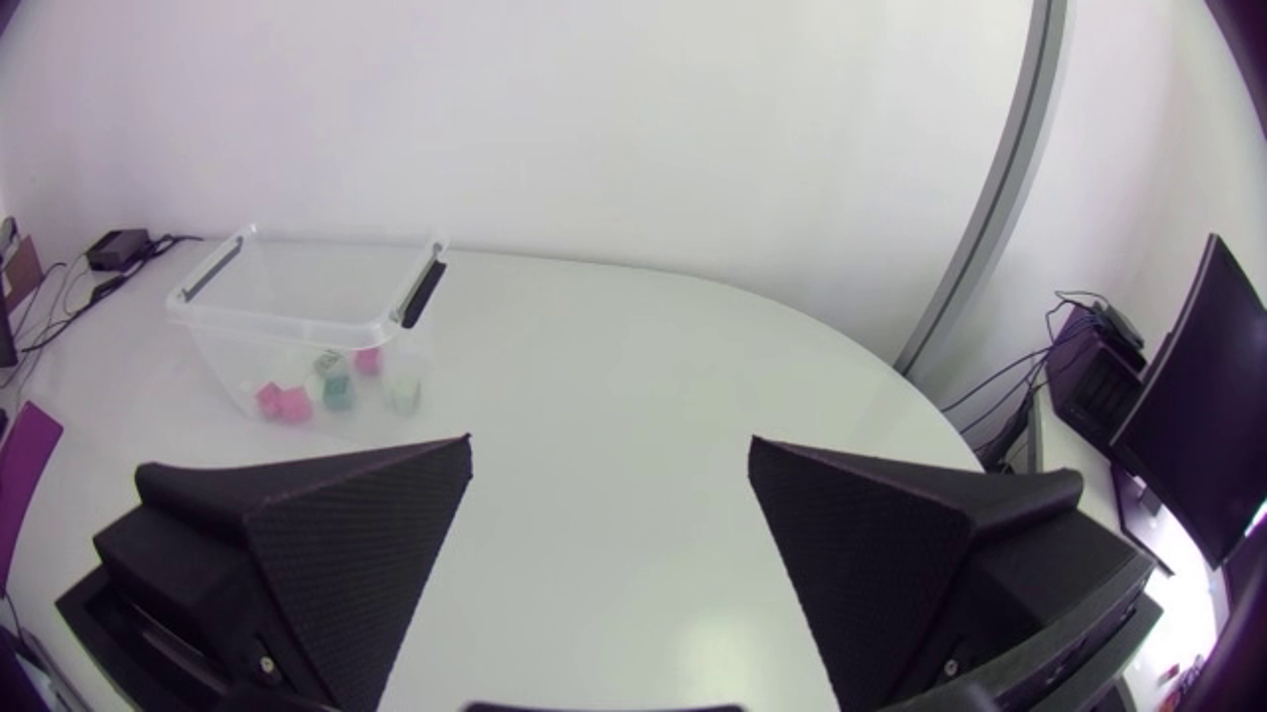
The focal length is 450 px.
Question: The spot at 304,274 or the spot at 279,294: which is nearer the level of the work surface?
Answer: The spot at 279,294.

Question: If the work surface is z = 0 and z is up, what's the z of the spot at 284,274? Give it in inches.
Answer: 4.3 inches.

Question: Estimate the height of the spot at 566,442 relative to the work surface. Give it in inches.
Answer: 0.0 inches.

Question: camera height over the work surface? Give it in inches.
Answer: 15.1 inches.

